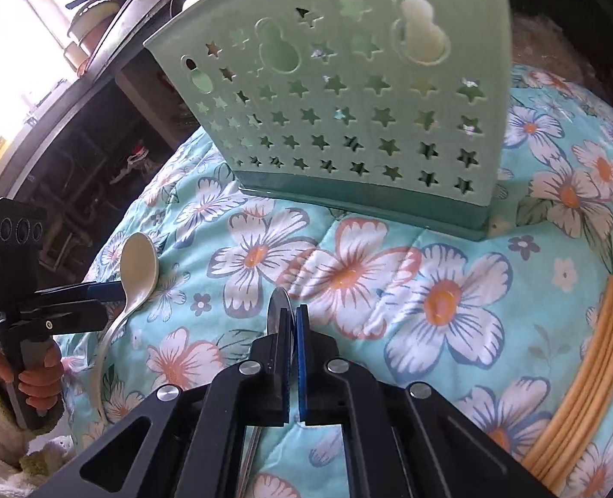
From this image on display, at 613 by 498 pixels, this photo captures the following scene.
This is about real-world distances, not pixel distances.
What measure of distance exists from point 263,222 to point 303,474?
0.152 metres

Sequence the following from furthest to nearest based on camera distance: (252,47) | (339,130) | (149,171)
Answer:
(149,171), (339,130), (252,47)

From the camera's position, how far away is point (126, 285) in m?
0.196

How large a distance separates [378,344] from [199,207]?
18.1cm

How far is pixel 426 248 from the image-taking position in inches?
4.96

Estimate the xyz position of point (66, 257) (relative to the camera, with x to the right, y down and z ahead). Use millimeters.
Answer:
(-1371, 44, 1051)

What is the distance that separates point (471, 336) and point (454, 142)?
3.25 inches

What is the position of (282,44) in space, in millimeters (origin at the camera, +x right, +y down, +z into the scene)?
(-9, -85, 86)

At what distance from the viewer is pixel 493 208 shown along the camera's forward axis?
0.404ft

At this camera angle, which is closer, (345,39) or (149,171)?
(345,39)

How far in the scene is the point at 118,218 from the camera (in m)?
1.233

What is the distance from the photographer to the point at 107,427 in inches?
5.19

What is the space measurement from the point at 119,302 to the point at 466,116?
285 millimetres

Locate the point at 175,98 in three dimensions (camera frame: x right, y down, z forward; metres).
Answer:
(-0.495, -0.583, 0.807)

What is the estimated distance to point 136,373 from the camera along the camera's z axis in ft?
0.495

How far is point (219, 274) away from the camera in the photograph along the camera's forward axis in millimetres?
171

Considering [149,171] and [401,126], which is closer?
[401,126]

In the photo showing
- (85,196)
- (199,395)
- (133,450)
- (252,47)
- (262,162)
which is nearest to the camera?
(133,450)

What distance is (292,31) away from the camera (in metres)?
0.078

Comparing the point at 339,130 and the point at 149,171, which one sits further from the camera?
the point at 149,171

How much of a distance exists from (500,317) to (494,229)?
49mm

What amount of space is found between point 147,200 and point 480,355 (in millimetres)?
313

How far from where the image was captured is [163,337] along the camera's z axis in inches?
6.34
